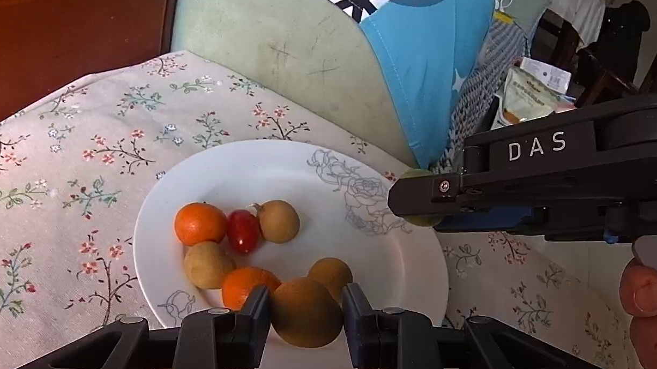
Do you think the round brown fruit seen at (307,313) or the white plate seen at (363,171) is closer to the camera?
the round brown fruit
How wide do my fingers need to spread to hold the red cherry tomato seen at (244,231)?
2.1 cm
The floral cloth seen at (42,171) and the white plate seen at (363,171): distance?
25.4 cm
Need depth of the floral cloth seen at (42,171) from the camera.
25.3 cm
